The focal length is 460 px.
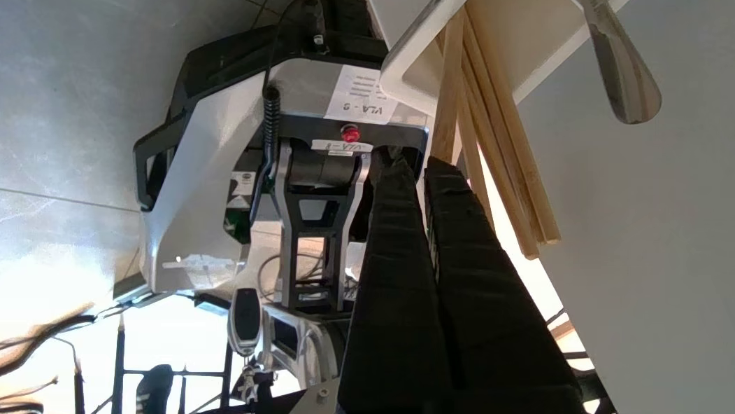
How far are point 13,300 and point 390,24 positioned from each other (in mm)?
1499

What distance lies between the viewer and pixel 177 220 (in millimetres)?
783

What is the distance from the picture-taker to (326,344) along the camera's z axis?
1.699 ft

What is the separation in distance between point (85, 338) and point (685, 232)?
5.421 ft

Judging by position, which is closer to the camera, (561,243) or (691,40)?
(691,40)

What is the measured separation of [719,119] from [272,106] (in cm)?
51.7

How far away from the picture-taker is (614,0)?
7.58 inches

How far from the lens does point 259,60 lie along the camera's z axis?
0.588 metres

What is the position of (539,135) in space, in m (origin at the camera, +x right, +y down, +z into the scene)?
(0.091, -0.038, 0.237)

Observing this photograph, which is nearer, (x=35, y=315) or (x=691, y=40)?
(x=691, y=40)

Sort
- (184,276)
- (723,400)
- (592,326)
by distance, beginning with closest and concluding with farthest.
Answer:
1. (723,400)
2. (592,326)
3. (184,276)

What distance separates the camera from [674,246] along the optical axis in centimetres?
18.3

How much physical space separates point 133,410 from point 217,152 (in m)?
1.268

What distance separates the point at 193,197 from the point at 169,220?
0.073 metres

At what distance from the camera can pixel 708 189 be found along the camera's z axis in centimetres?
17.5

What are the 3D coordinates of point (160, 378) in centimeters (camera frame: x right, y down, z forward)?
(-70.2, 58.2, 157.6)

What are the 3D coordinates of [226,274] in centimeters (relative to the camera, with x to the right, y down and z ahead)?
(-28.8, 13.8, 94.3)

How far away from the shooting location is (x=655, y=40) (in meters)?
0.194

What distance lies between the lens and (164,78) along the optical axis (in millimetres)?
835

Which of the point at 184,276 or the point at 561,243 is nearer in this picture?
the point at 561,243

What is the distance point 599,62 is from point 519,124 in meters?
0.044

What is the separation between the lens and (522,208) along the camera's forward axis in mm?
215

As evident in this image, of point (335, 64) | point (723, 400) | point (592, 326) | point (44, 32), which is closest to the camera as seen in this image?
point (723, 400)
